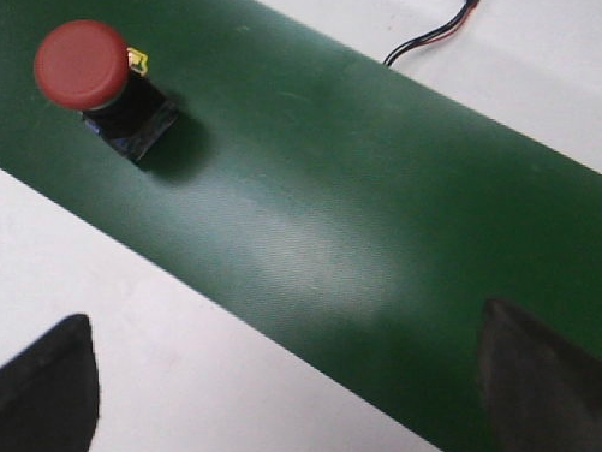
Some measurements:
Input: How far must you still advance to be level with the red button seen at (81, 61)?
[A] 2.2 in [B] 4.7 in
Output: [B]
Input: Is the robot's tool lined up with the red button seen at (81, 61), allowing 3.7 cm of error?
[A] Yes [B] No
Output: [B]
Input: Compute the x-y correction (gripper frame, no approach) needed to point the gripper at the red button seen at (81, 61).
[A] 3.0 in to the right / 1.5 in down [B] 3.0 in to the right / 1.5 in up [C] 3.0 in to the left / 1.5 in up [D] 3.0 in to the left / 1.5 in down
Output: [C]
